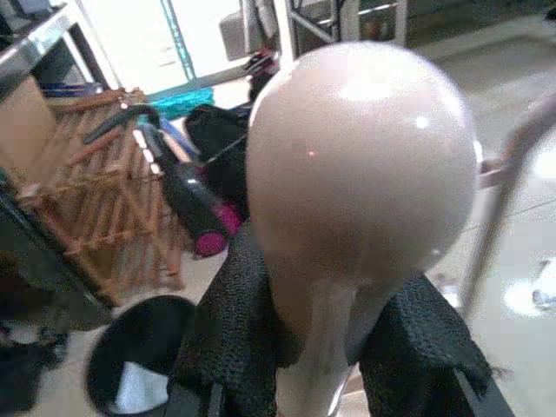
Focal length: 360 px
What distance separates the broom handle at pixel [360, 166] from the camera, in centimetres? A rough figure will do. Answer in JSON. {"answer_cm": 5}
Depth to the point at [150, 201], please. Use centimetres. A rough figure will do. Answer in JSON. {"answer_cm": 96}
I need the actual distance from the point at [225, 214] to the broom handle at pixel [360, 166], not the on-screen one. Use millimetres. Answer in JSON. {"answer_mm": 1023}
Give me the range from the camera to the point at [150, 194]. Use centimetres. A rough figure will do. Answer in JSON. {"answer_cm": 99}
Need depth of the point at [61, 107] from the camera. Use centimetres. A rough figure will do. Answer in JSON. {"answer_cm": 110}
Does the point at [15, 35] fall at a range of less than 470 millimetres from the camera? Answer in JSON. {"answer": false}
